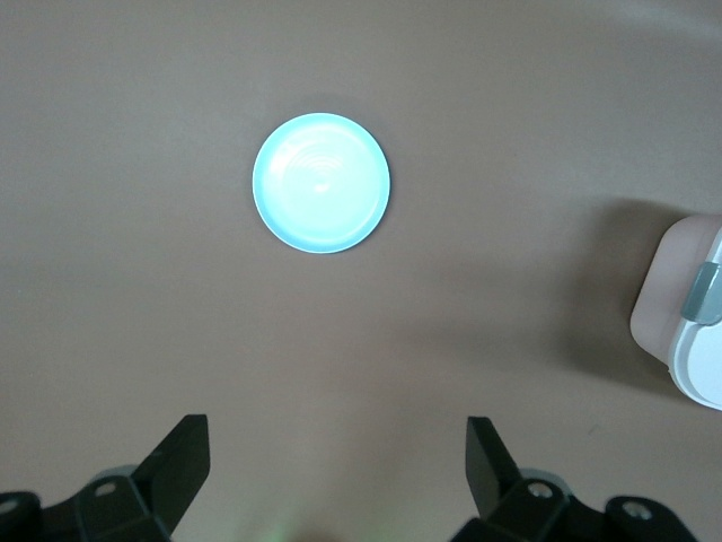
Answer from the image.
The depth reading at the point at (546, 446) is 660 mm.
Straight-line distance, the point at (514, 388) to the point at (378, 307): 237 mm.
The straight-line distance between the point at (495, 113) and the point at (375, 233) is 227 mm.
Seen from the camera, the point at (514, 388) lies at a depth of 646 mm.
